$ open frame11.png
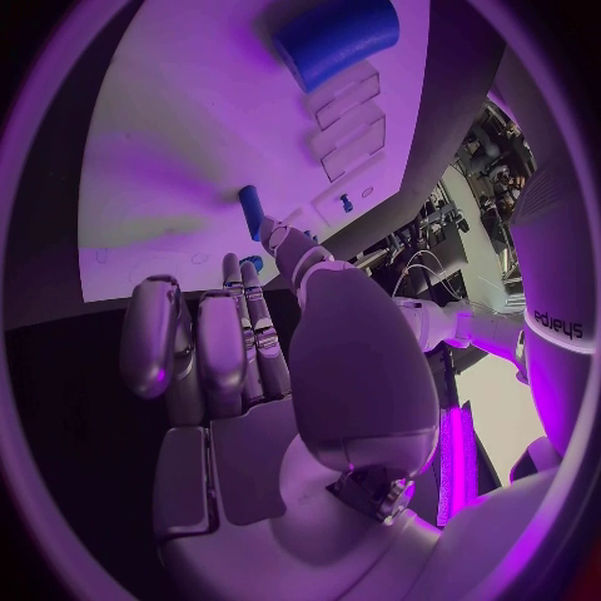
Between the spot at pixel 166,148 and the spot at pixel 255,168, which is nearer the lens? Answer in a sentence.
The spot at pixel 166,148 is nearer.
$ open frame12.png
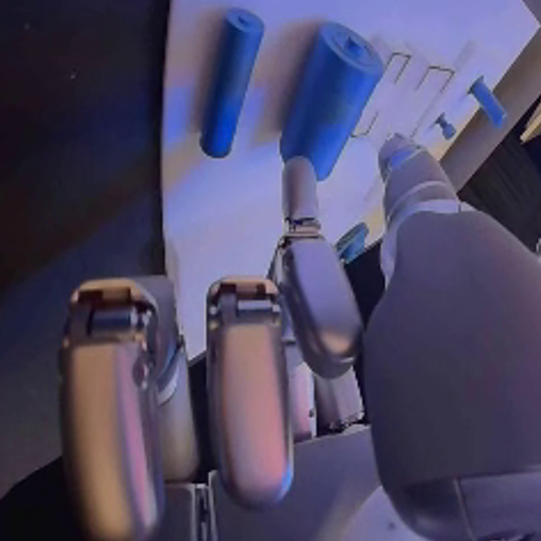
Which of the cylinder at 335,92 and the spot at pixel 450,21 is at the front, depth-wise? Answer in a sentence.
That's the cylinder at 335,92.
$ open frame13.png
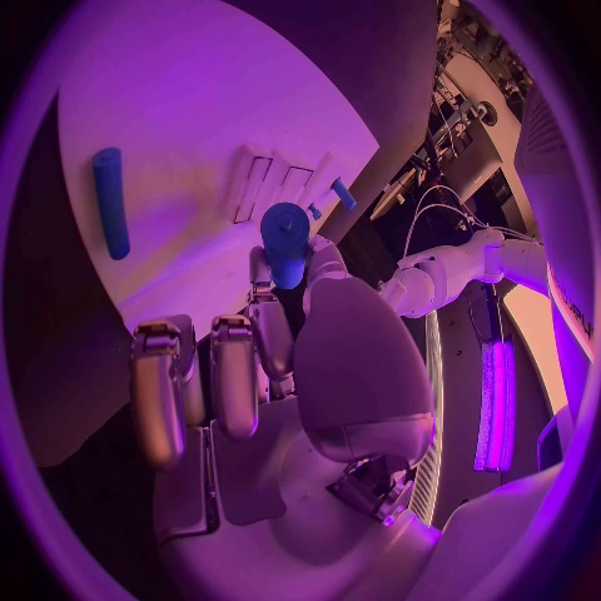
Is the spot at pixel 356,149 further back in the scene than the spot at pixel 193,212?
yes
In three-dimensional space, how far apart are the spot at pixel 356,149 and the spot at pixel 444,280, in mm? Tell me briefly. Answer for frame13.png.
approx 293 mm
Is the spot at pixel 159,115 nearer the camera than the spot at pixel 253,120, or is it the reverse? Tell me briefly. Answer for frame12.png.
Should be the spot at pixel 159,115.
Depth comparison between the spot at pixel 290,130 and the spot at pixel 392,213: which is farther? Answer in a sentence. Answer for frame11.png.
The spot at pixel 392,213 is more distant.
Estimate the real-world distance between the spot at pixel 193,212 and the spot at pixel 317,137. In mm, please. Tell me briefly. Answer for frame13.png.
Around 133 mm.
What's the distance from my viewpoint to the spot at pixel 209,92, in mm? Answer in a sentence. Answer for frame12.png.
The spot at pixel 209,92 sits about 117 mm away.
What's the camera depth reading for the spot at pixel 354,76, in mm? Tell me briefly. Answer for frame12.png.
115 mm, roughly.
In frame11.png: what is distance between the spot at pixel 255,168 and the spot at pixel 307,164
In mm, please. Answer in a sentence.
My estimate is 55 mm.
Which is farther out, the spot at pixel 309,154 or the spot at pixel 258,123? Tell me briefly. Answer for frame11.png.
Probably the spot at pixel 309,154.
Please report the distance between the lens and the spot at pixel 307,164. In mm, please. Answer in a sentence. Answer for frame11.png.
It's 152 mm away.
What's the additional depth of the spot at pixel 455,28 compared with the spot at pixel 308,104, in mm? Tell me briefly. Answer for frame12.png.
by 32 mm
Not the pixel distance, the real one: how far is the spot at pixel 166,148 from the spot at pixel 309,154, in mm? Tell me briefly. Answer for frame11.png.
124 mm or so.
